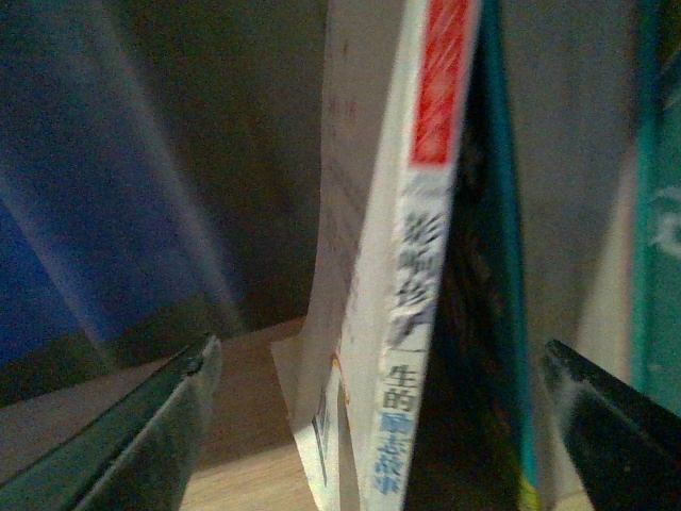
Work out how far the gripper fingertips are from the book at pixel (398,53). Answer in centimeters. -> 6.4 centimeters.
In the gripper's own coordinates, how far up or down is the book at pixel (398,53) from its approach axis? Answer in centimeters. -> 6.4 centimeters up.
